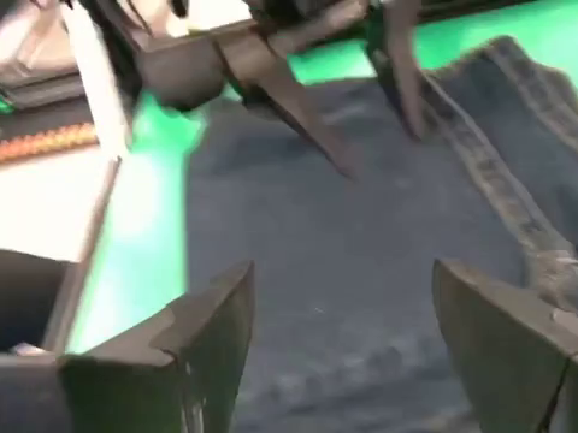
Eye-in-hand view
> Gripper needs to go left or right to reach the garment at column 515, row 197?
right
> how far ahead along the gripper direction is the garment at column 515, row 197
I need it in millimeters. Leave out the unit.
138
